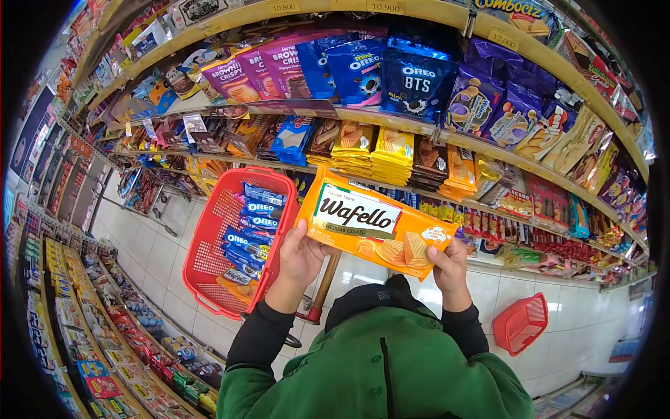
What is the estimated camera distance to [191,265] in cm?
50.4

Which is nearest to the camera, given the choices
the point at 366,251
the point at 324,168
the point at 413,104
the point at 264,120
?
the point at 324,168

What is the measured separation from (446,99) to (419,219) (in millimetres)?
258

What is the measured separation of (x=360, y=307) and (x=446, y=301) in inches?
6.63

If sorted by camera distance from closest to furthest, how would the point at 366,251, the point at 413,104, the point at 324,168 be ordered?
1. the point at 324,168
2. the point at 366,251
3. the point at 413,104

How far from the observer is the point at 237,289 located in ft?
1.845

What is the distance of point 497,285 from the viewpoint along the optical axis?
97.6 cm

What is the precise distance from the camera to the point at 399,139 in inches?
18.09

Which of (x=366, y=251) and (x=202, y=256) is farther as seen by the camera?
(x=202, y=256)

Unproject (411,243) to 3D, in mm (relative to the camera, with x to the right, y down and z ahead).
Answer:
(99, 40, 263)

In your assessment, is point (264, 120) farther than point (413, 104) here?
Yes

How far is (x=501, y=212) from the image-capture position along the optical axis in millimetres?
514

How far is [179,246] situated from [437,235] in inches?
64.09

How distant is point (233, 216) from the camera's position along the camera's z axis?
25.74 inches

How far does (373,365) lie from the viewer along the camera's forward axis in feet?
0.642

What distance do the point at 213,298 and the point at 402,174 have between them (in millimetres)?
590

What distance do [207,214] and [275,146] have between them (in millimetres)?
287

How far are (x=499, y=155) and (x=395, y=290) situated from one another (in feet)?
1.245

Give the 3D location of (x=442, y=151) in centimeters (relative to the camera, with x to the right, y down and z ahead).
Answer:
(27.5, -15.4, 48.4)

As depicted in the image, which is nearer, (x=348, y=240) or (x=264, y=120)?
(x=348, y=240)

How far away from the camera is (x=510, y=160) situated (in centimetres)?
34.7

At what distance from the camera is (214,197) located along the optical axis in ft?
1.875

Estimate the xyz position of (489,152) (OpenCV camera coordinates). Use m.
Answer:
(0.328, -0.126, 0.357)
